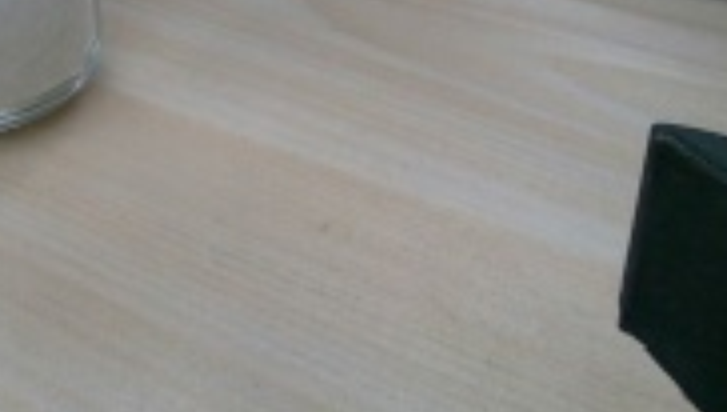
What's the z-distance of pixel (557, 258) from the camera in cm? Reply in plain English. Somewhere near 18.3 cm.
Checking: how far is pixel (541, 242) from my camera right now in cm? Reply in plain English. Somewhere near 18.6 cm.
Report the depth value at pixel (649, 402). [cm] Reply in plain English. The camera is 16.2 cm from pixel (649, 402).
